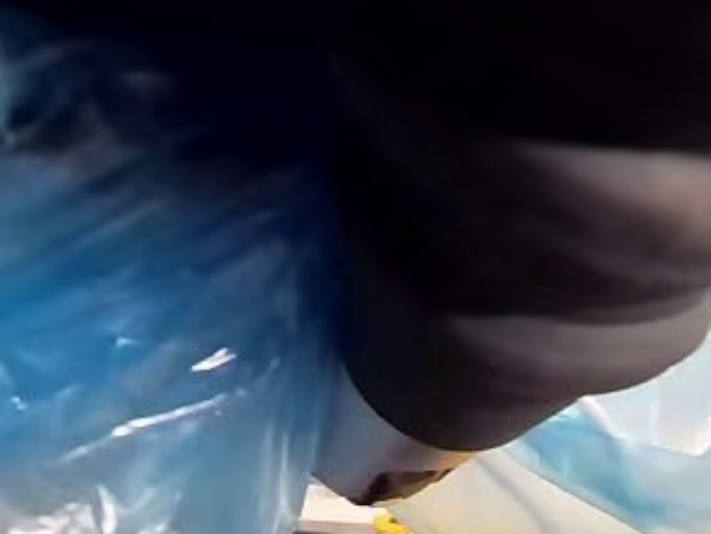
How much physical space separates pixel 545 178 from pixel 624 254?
1.2 centimetres

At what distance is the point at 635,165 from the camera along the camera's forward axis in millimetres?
62

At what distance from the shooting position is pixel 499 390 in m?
0.084

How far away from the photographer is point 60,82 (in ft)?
0.369

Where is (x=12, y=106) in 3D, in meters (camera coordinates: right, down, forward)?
(-0.059, -0.027, 0.120)

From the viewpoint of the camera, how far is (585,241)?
0.066 metres

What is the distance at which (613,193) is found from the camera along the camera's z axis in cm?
6.3

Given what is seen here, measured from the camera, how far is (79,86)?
0.111 m

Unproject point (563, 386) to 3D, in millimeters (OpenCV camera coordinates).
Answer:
(27, 15, 83)

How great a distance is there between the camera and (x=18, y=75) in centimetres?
11.4

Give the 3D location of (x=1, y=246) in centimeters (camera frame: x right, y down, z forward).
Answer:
(-5.9, -0.3, 11.3)

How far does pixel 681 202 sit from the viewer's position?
6.3 centimetres

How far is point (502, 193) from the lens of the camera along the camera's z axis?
0.066m
